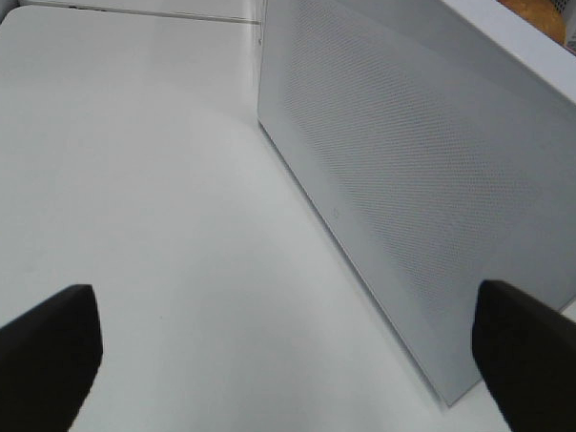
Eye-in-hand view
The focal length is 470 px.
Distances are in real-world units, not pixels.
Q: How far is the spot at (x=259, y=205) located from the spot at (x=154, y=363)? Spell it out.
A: One hundred seventy-one millimetres
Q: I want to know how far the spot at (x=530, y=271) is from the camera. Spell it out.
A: Two hundred forty millimetres
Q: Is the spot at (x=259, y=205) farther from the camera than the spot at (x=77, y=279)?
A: Yes
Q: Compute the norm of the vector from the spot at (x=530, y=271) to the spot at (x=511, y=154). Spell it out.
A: Sixty-one millimetres
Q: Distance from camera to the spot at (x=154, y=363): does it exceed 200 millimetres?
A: Yes
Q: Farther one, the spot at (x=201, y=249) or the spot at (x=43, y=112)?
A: The spot at (x=43, y=112)
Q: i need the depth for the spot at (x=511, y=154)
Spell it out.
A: Two hundred twenty-eight millimetres
